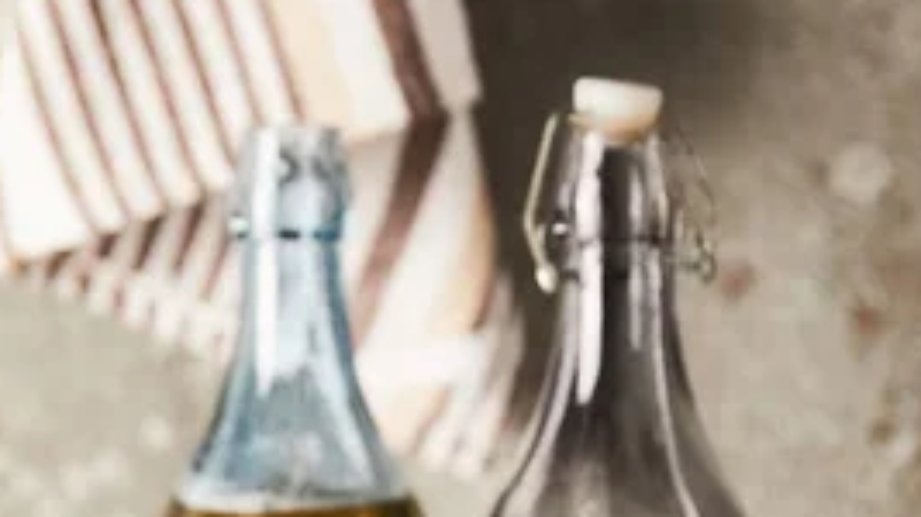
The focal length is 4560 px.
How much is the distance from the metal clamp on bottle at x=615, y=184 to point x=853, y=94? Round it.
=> 0.3 meters.
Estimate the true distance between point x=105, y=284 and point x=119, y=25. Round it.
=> 0.1 meters.
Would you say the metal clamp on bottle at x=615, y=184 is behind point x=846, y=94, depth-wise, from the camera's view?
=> No.
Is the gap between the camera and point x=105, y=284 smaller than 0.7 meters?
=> No.
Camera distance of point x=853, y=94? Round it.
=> 1.6 meters.
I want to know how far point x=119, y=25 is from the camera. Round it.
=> 1.5 meters.
